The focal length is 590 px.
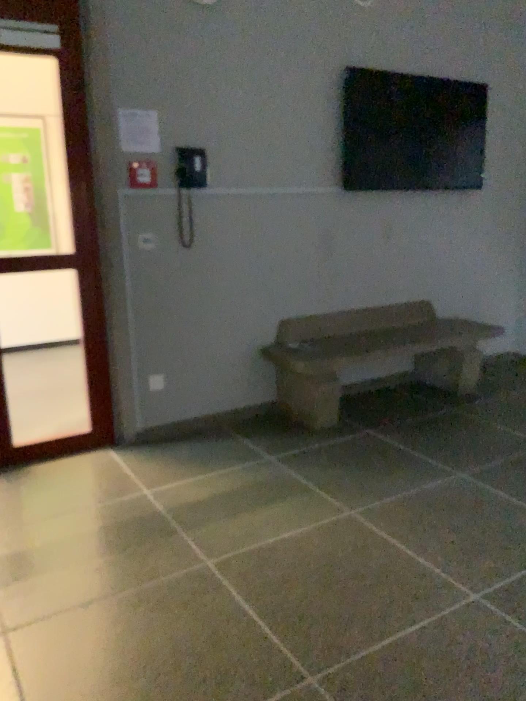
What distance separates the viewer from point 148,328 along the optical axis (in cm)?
338

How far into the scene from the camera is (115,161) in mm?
3117

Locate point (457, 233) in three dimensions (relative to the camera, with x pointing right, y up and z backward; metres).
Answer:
(1.47, 0.83, -4.45)

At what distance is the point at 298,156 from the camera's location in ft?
12.0

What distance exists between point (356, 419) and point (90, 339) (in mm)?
1677

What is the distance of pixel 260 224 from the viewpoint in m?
3.62

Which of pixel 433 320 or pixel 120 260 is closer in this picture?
pixel 120 260

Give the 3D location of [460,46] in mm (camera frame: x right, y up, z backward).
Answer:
(1396, 2085, -4156)

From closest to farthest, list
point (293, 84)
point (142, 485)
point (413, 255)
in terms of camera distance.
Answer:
point (142, 485), point (293, 84), point (413, 255)

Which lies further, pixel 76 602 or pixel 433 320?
pixel 433 320

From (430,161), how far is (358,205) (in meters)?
0.64

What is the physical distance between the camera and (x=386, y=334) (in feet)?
12.9

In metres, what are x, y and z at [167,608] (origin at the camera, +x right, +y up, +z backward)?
(-0.32, -0.90, -1.99)

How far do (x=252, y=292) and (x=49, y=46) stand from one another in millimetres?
1696

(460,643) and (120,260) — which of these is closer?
(460,643)

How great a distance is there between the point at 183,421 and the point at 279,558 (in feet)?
4.84

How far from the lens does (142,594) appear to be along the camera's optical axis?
2064 mm

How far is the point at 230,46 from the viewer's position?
10.8 ft

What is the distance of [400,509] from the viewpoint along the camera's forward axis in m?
2.60

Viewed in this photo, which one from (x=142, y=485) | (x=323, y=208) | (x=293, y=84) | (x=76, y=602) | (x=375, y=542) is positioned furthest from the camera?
(x=323, y=208)

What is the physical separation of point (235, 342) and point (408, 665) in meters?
2.26

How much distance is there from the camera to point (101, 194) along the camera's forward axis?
3146mm

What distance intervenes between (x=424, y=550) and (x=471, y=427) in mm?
1418
